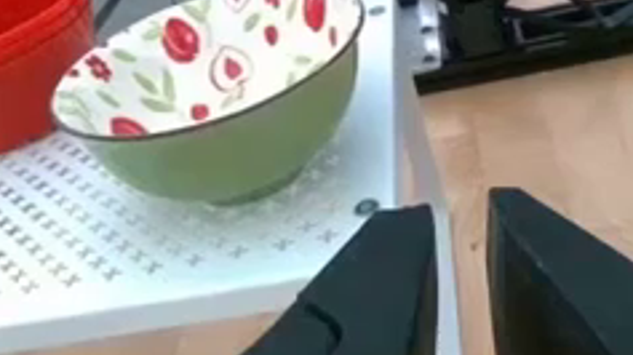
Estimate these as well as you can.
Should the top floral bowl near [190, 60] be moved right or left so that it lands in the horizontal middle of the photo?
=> right
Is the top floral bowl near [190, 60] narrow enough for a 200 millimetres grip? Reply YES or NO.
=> YES
